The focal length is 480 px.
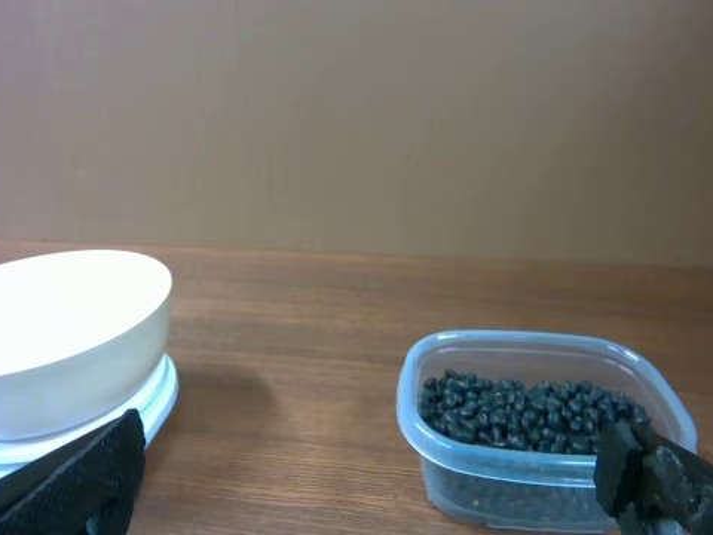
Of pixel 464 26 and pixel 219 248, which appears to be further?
pixel 219 248

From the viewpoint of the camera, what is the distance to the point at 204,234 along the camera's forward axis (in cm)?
66.6

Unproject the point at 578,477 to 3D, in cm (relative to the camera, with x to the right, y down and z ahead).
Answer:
(10.9, 10.3, 23.1)

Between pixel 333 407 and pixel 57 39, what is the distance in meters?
0.542

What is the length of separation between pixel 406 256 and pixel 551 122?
23.8 centimetres

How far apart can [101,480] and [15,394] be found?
233 mm

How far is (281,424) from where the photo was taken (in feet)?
1.196

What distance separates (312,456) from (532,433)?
149mm

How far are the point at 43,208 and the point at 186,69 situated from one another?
0.981 ft

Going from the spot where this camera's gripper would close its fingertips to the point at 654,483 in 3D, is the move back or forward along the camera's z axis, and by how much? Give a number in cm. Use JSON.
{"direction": "back", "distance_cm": 1.7}

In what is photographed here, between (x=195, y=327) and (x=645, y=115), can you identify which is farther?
(x=645, y=115)

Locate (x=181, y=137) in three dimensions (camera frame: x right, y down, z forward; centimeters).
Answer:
(-21.7, -16.2, 60.9)

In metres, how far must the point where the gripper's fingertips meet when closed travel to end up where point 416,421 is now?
0.177

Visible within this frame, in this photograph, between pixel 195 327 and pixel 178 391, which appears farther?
pixel 195 327

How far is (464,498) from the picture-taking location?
0.270m

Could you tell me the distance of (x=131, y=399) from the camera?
33.0 cm

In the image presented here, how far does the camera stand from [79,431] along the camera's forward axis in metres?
0.304

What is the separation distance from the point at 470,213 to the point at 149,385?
1.364ft

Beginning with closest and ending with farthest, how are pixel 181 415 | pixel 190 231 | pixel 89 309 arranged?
pixel 181 415
pixel 89 309
pixel 190 231

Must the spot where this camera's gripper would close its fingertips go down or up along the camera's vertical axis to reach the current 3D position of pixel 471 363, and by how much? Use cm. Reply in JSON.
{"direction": "down", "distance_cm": 3.3}

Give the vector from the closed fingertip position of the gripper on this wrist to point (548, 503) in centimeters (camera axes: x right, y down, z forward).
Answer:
(10.0, 9.2, 15.9)

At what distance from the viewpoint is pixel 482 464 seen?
9.41 inches

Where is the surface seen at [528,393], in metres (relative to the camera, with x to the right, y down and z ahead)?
(0.116, 0.084, 0.318)

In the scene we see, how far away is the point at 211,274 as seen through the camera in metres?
0.596

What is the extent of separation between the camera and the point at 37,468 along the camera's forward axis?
72 mm

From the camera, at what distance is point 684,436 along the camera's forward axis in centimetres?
24.7

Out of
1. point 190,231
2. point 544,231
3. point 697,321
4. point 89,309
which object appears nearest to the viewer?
point 89,309
